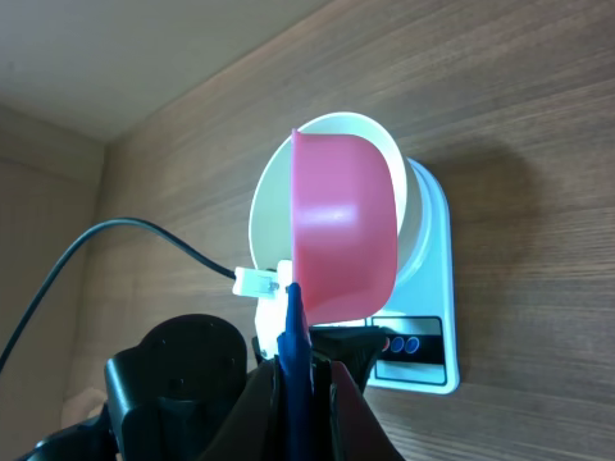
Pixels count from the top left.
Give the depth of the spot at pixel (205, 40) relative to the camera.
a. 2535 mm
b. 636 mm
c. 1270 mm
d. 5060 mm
b.
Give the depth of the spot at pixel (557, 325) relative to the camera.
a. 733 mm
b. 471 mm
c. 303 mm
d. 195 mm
c.
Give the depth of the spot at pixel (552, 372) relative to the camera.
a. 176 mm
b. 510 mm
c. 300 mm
c.
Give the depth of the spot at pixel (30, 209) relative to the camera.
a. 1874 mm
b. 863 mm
b.
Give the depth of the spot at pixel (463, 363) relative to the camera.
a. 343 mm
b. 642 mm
a.
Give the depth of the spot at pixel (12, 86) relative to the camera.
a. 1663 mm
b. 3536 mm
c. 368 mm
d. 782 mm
d.
